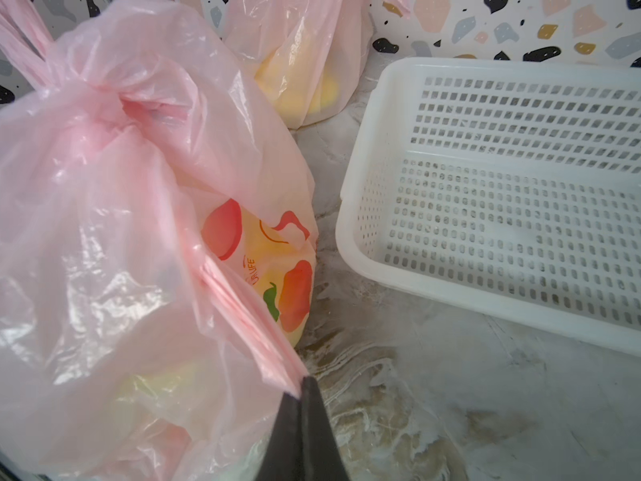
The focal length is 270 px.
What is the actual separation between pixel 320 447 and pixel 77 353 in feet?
0.28

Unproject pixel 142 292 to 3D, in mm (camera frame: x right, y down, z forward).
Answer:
(-60, 16, 87)

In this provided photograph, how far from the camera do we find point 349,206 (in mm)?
231

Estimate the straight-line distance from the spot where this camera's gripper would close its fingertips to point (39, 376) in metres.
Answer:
0.09

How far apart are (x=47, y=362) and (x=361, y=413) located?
236 millimetres

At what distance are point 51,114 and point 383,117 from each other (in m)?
0.27

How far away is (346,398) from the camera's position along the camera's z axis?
0.841 feet

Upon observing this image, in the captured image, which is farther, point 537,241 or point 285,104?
point 285,104

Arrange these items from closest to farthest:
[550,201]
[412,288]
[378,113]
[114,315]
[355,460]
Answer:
[114,315] < [412,288] < [355,460] < [378,113] < [550,201]

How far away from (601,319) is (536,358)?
7.2 centimetres

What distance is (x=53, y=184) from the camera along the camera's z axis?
0.09m

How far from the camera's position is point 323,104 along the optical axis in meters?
0.40

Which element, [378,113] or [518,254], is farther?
[518,254]

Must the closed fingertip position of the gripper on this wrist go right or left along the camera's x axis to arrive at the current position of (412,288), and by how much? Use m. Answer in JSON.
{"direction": "right", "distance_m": 0.070}

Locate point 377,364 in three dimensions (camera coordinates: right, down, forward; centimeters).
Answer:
(5.4, 11.3, 26.8)

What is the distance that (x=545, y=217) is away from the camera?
328mm

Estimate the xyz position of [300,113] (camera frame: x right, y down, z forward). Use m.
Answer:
(-0.030, -0.169, 0.383)

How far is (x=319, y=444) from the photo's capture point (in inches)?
2.58

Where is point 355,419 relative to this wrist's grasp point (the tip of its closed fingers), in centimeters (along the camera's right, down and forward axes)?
(3.7, 10.2, 15.3)

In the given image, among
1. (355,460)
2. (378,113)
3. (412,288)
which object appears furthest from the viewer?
(378,113)

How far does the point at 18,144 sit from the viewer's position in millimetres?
93

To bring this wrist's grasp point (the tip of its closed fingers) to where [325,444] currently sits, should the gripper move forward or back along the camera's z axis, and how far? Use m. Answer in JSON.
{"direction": "back", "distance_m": 0.029}

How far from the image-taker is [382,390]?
0.26m

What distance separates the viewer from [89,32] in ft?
0.32

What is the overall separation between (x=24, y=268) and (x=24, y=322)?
0.02 m

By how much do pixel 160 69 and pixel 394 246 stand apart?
0.27 m
